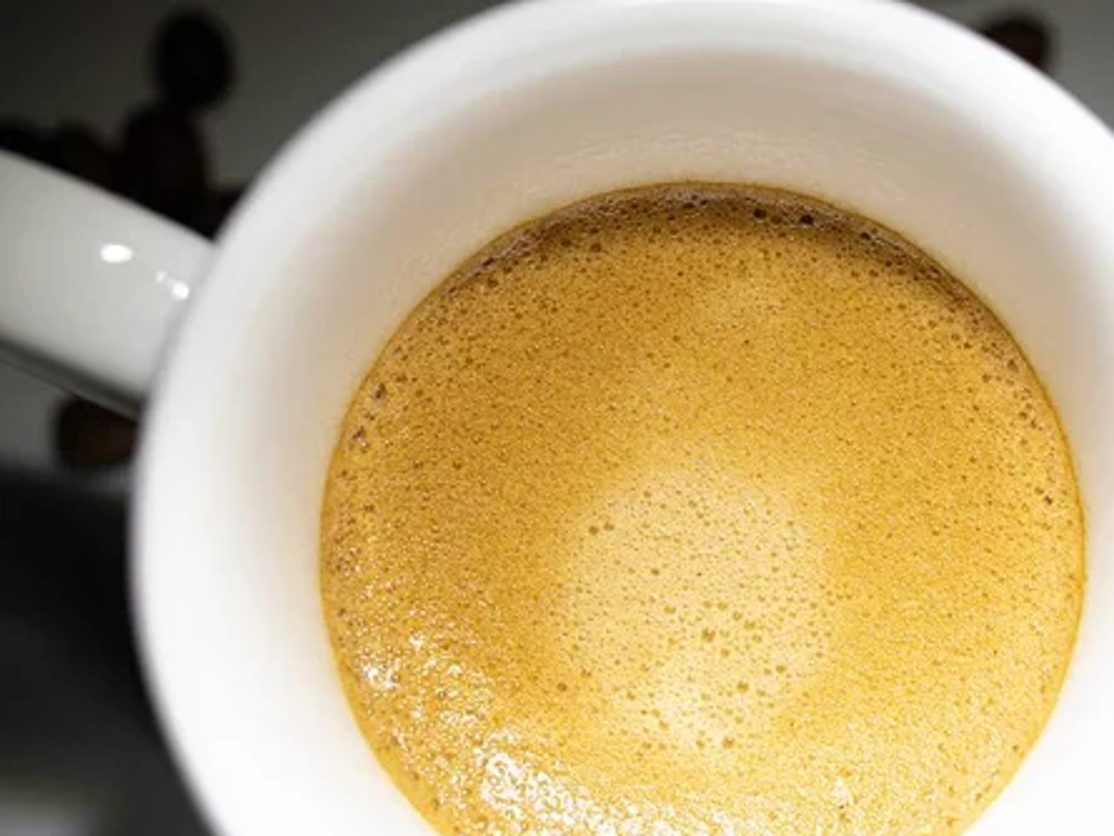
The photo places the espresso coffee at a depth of 8.3 inches.
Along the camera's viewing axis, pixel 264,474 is 7.7 inches out.
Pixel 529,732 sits 8.3 inches from the camera.
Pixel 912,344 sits 8.4 inches from the camera.
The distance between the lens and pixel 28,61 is 9.9 inches.
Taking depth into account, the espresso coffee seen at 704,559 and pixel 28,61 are 3.4 inches apart.
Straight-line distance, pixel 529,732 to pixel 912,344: 1.7 inches.
